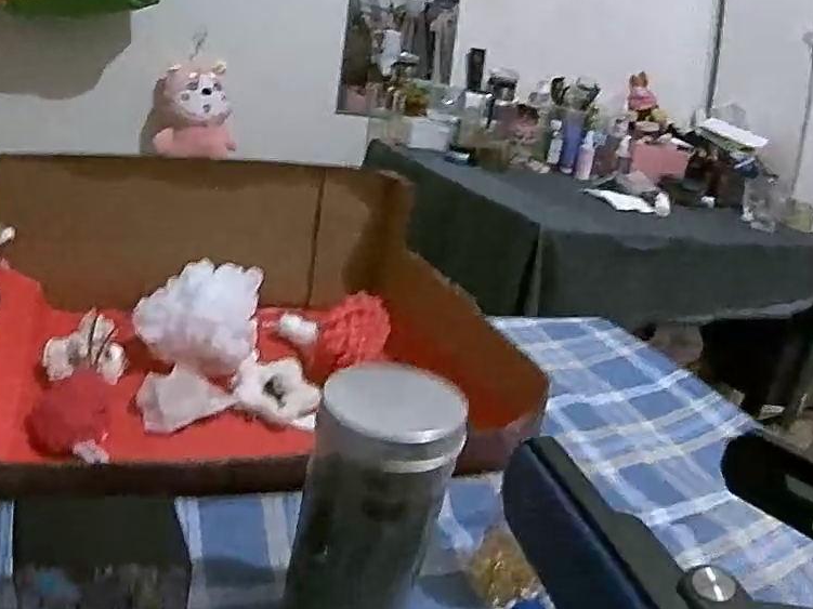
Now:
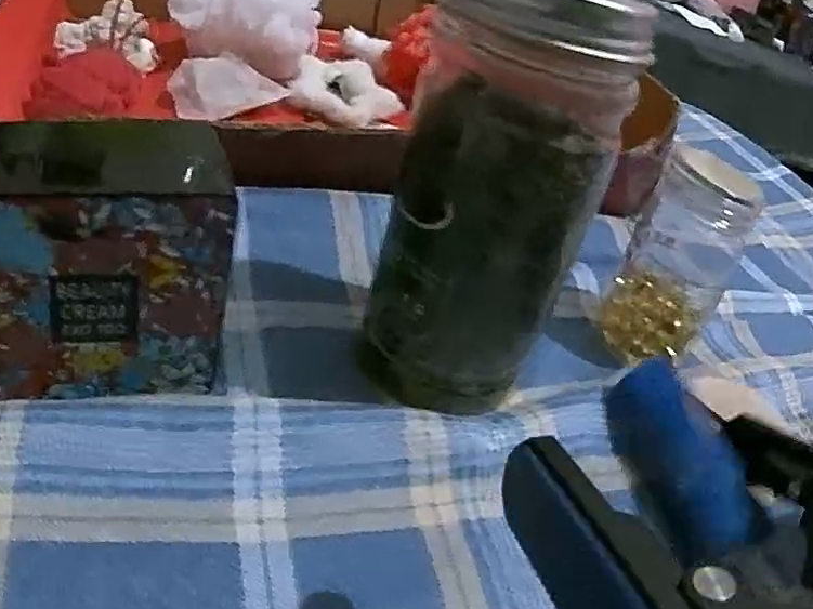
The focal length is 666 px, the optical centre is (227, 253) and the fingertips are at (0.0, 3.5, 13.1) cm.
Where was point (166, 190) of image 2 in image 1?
[147, 559]
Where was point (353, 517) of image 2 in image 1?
out of view
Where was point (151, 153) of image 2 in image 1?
[136, 534]
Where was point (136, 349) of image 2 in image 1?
out of view
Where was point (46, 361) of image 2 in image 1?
out of view
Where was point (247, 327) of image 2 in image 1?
[202, 607]
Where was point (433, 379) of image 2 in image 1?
out of view
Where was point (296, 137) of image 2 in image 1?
[233, 466]
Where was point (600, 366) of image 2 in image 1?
out of view
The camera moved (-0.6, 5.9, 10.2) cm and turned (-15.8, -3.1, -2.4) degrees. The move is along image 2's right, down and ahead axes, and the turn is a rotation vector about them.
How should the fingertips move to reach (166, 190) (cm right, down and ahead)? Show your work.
In image 1: (147, 559)
Lens distortion: too large to triangulate
Estimated depth ≈ 15.1 cm
Right of the camera = (x - centre x) × depth / focal length = (166 - 227) × 15.1 / 666 = -1.4 cm
Down from the camera = (y - centre y) × depth / focal length = (190 - 253) × 15.1 / 666 = -1.4 cm
From the fingertips = (right, down, depth) - fingertips = (-1.4, -1.4, 15.1) - (0.0, 3.5, 13.1) = (-1.4, -4.9, 2.0) cm
Between the fingers? no
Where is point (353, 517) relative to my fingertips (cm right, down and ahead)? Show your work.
In image 1: out of view, so can't triangulate
Estimated depth ≈ 15.7 cm
Right of the camera ≈ 3.2 cm
Down from the camera ≈ 6.7 cm
From the fingertips = (right, down, depth) - fingertips = (3.2, 6.7, 15.7) - (0.0, 3.5, 13.1) = (3.2, 3.2, 2.6) cm
Between the fingers? no
